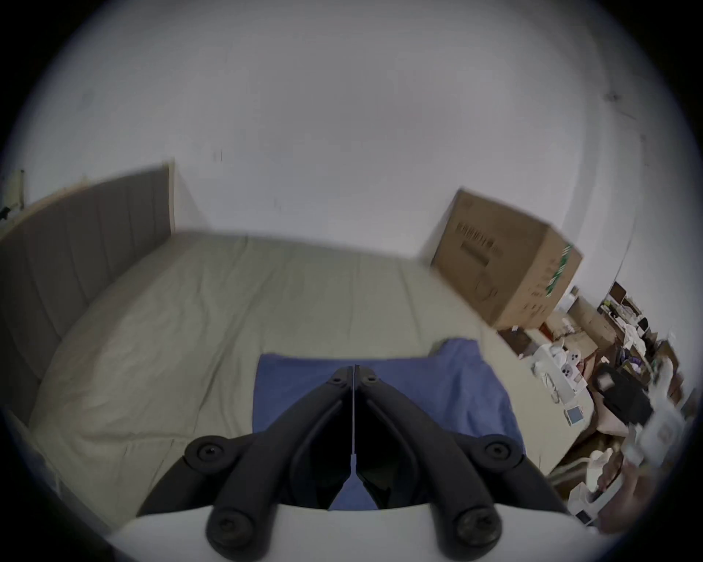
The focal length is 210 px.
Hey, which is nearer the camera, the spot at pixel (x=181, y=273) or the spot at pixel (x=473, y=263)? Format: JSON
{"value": "spot at pixel (x=181, y=273)"}

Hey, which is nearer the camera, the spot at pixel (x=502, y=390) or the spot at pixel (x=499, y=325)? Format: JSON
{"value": "spot at pixel (x=502, y=390)"}

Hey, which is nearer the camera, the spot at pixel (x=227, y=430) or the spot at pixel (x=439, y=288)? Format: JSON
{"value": "spot at pixel (x=227, y=430)"}

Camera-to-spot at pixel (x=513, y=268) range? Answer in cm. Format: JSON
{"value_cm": 66.4}

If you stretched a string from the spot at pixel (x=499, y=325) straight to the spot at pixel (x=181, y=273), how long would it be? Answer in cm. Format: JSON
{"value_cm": 124.1}

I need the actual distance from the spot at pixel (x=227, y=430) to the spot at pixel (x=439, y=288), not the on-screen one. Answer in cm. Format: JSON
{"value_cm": 93.9}

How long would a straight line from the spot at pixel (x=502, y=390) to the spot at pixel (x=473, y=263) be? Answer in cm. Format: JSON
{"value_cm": 62.7}

